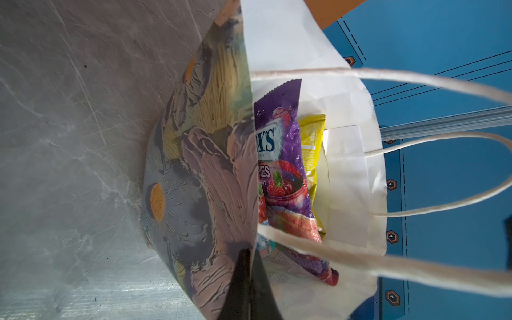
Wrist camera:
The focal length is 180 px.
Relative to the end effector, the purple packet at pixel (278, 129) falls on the right.
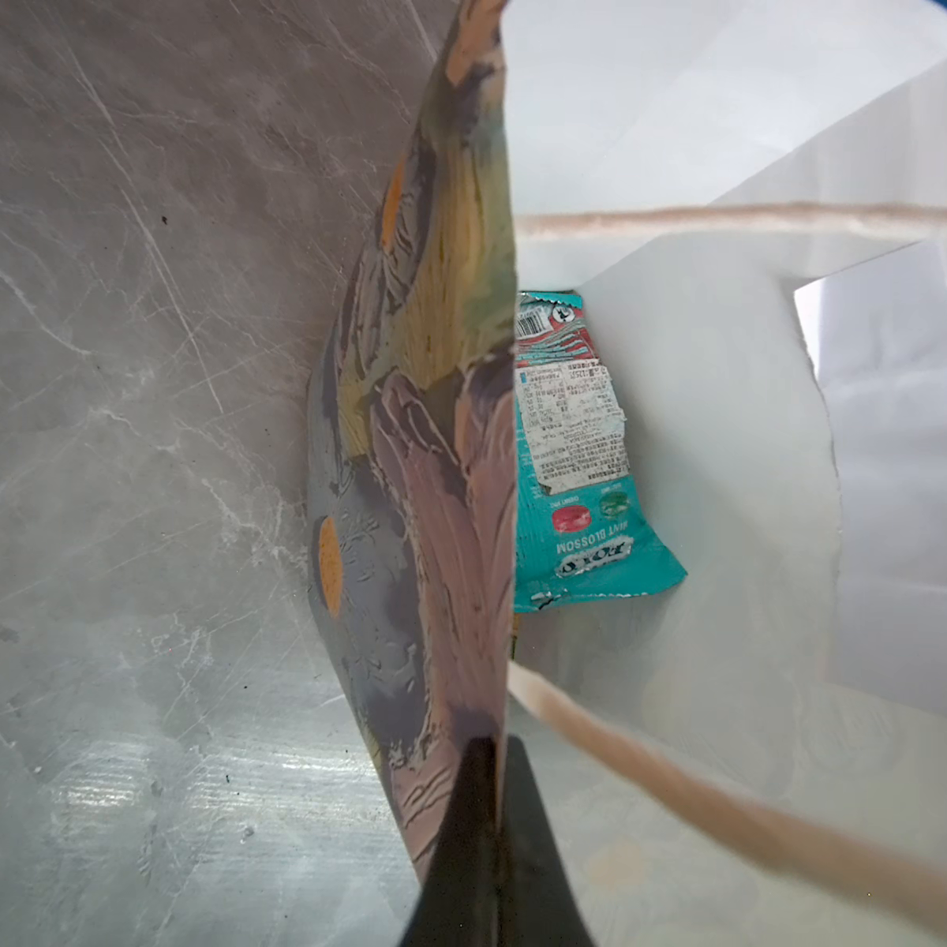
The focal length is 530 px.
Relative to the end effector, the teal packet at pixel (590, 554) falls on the right.
